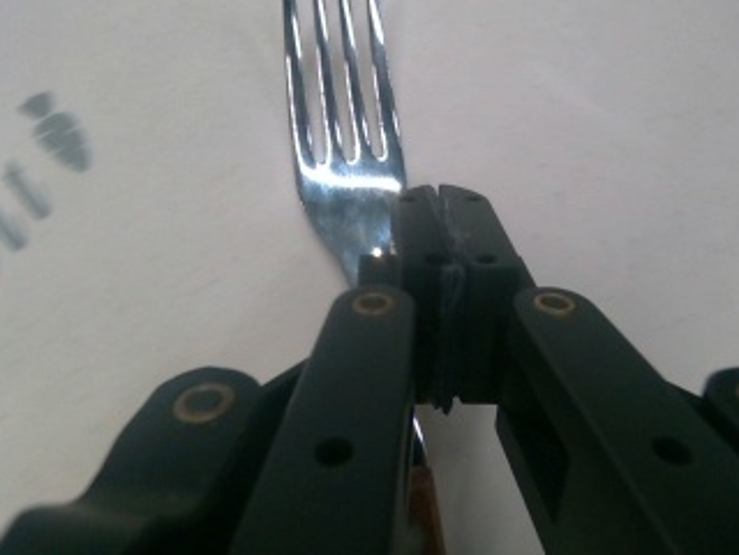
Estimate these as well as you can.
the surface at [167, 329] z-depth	10.4 cm
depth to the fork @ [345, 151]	11.3 cm
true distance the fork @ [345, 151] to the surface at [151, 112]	4.3 cm
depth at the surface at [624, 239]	11.3 cm
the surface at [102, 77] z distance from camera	11.3 cm
